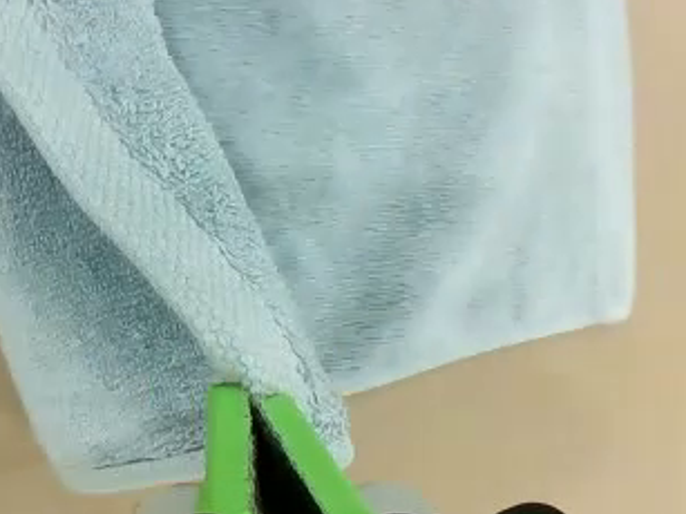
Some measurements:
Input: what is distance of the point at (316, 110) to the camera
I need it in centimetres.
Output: The camera depth at the point at (316, 110) is 23.4 centimetres.
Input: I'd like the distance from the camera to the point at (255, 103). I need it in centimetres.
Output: The point at (255, 103) sits 22.6 centimetres from the camera.
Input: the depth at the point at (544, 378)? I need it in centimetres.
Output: The point at (544, 378) lies at roughly 29.2 centimetres from the camera.
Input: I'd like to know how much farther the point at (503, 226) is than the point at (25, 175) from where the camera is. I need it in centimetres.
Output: From the viewpoint, the point at (503, 226) is farther than the point at (25, 175) by approximately 10.5 centimetres.
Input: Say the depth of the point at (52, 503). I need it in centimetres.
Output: In camera coordinates, the point at (52, 503) has a depth of 22.2 centimetres.
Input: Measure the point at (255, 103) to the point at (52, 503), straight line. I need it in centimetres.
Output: In the real scene, the point at (255, 103) and the point at (52, 503) are separated by 13.3 centimetres, point to point.
